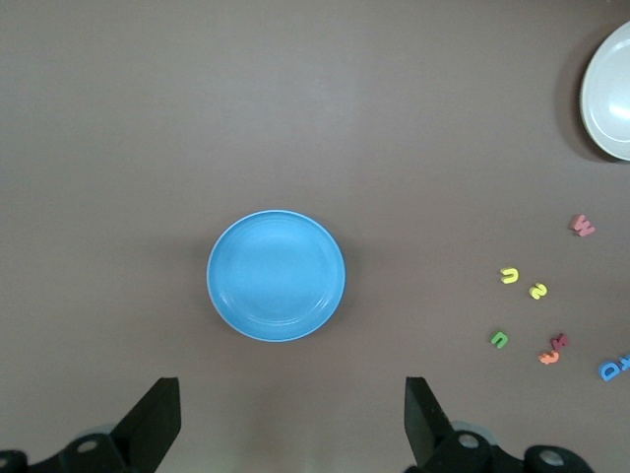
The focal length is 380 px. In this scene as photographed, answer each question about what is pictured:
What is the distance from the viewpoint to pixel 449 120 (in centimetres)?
54.8

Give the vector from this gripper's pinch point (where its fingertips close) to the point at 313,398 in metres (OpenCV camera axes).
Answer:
(0.003, 0.195, 0.457)

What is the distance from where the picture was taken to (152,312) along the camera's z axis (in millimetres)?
573

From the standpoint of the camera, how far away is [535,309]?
62.0cm

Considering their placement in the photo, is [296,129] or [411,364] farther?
[411,364]

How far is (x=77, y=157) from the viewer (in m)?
0.52

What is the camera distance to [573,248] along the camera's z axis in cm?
60.3

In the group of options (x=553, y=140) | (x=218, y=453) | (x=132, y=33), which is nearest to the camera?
(x=132, y=33)

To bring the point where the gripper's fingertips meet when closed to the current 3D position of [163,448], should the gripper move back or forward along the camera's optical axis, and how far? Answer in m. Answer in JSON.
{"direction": "back", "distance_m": 0.031}

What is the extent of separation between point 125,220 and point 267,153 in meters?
0.22

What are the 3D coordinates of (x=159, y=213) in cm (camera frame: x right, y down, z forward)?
(-22.6, -3.9, 54.4)

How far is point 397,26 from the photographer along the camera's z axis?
0.52m

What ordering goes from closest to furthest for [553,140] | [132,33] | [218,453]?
[132,33]
[553,140]
[218,453]

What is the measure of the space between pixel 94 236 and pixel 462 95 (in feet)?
1.85

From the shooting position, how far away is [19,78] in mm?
495

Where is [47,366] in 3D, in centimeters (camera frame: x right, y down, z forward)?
(-41.3, 19.1, 57.7)

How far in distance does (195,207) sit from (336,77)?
26.9 centimetres

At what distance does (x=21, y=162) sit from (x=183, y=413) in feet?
1.44

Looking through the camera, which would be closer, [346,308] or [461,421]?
[346,308]

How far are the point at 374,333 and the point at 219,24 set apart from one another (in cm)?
49.7

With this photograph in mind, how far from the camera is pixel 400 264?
0.59 metres

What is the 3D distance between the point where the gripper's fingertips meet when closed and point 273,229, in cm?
40.3

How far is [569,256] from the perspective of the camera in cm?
60.5

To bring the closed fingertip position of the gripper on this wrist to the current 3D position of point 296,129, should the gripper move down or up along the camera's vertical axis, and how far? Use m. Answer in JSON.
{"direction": "up", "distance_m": 0.218}

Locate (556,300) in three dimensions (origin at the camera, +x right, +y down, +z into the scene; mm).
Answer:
(391, 97, 620)

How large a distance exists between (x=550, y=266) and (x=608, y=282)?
0.11 metres

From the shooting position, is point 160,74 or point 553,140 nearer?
point 160,74
